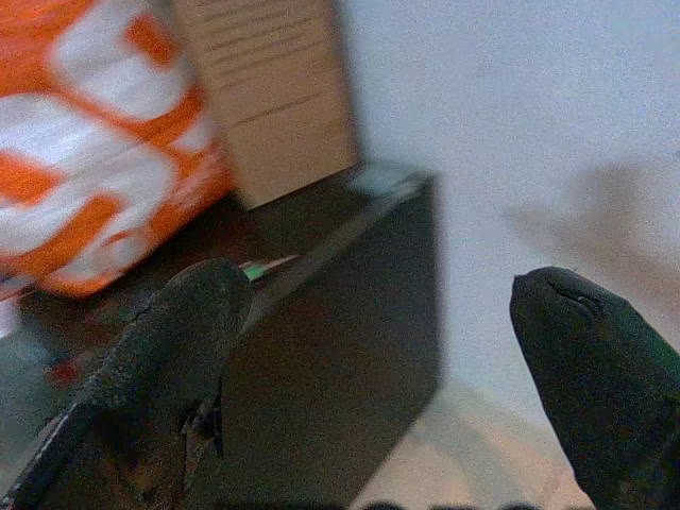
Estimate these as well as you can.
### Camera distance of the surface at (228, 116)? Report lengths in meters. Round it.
I'd estimate 0.52 meters.

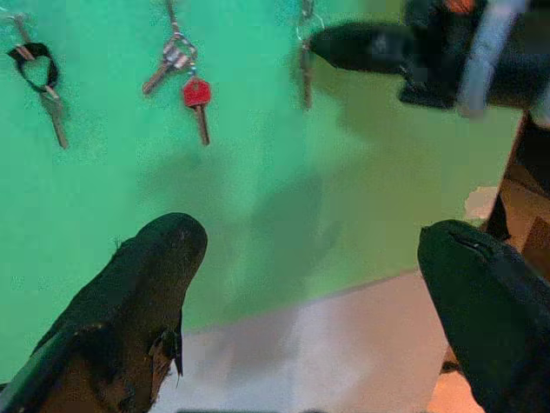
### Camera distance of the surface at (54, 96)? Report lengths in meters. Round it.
I'd estimate 0.22 meters.

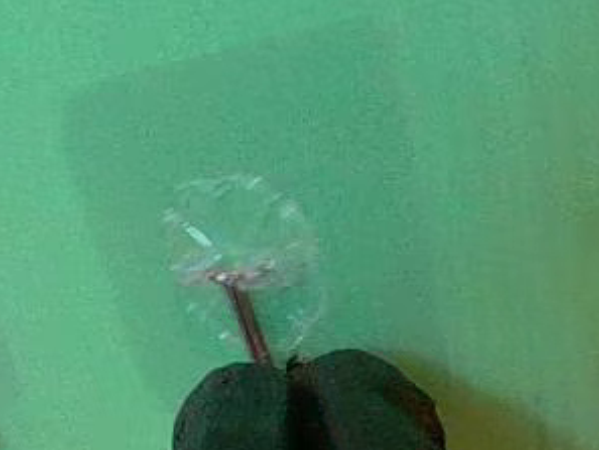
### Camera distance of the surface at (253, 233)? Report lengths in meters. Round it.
I'd estimate 0.10 meters.

